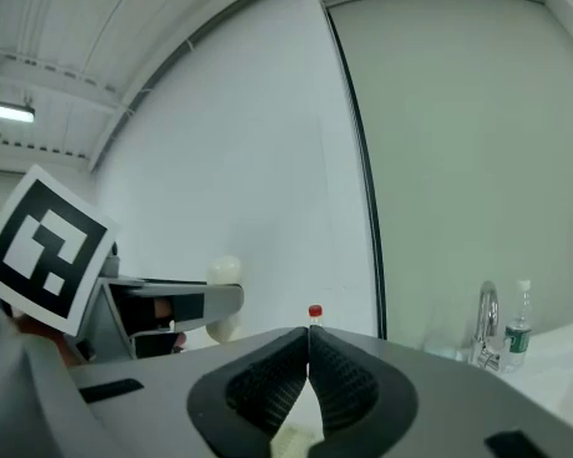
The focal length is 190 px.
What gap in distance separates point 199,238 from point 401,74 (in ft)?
3.898

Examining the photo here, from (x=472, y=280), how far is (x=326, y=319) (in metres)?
0.532

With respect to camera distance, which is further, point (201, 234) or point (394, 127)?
point (201, 234)

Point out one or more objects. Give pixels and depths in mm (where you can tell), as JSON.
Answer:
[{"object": "chrome tap", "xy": [487, 317]}, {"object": "red cap", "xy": [315, 313], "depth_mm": 438}]

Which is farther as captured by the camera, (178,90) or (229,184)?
(178,90)

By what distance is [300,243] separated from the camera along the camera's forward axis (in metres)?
0.595

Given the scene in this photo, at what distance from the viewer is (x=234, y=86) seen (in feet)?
2.684

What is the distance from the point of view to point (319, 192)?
57.1 cm

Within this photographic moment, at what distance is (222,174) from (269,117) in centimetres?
31.2

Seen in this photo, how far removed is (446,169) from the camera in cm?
52.6

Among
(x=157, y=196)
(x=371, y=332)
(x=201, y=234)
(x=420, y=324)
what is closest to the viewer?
(x=371, y=332)

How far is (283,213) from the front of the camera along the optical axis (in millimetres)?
631

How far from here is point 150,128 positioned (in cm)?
134.0

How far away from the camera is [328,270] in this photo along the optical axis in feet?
1.792

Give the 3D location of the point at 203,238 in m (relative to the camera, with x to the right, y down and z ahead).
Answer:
(-0.380, 0.042, 0.838)

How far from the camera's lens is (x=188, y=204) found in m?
0.916

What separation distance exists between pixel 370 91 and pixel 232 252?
90.6 centimetres

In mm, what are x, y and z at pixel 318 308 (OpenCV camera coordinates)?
(77, 198, 444)
